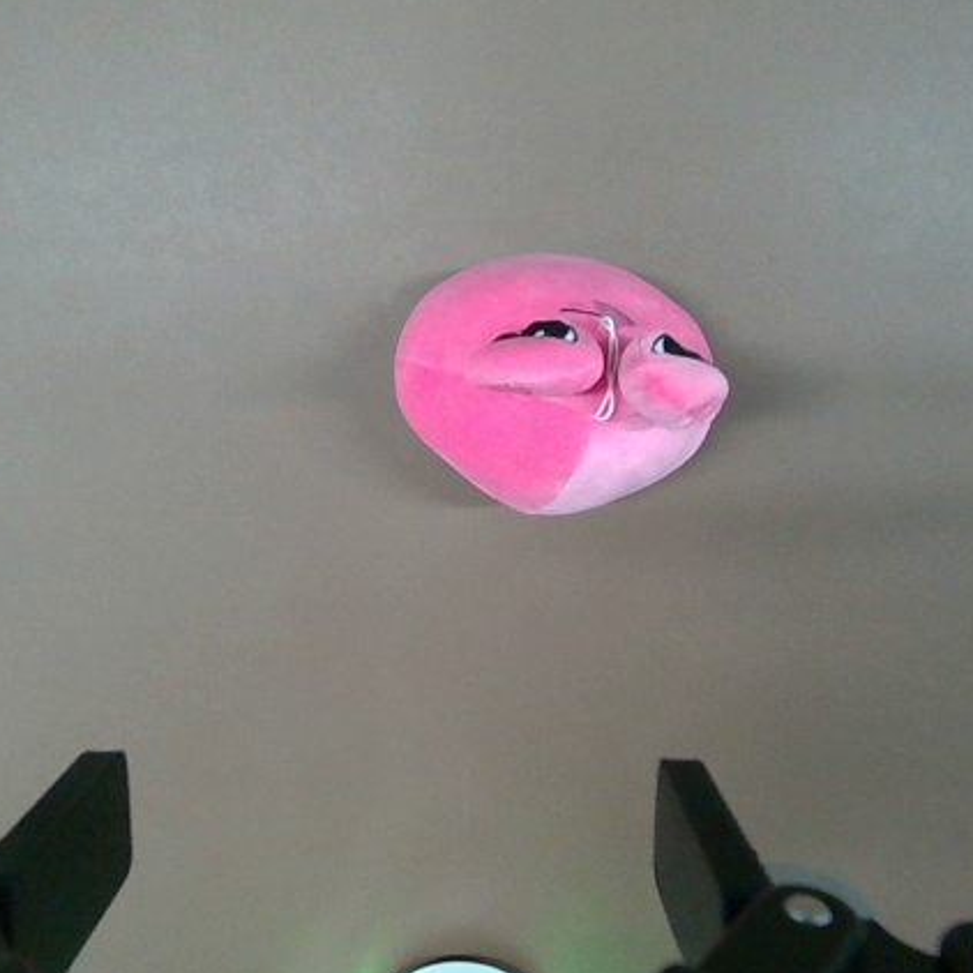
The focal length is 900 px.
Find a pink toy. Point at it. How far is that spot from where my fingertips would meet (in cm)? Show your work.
Where the fingertips would meet: at (393, 815), depth: about 16.4 cm
Pink toy: at (559, 376), depth: about 40.6 cm
Forward = object depth - fingertip depth = 40.6 - 16.4 = 24.2 cm
Right of the fingertips: about 6.0 cm
Down from the fingertips: about -10.8 cm
Straight-line distance = sqrt(forward^2 + right^2 + down^2) = sqrt(24.2^2 + 6.0^2 + (-10.8)^2) = 27.2 cm
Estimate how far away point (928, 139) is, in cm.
53.7
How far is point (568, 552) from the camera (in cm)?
60.8
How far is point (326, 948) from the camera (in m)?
0.690
